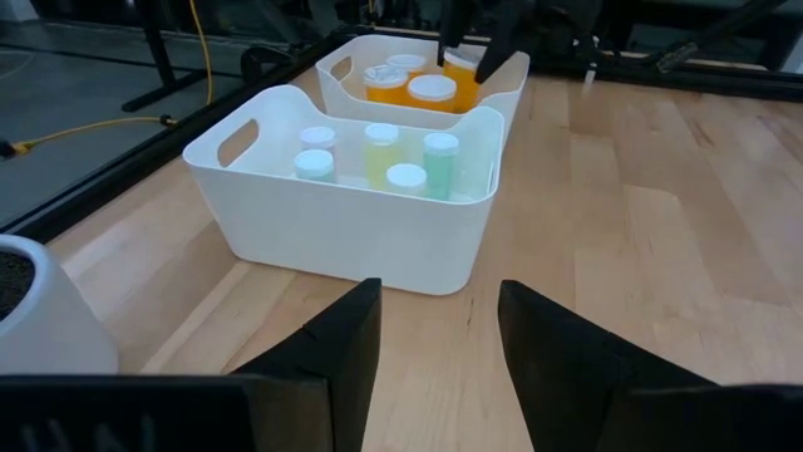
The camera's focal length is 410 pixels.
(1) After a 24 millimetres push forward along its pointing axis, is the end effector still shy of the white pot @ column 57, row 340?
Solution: yep
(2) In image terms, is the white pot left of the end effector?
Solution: yep
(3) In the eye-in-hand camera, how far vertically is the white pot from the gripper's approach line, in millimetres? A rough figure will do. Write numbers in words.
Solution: forty-nine millimetres down
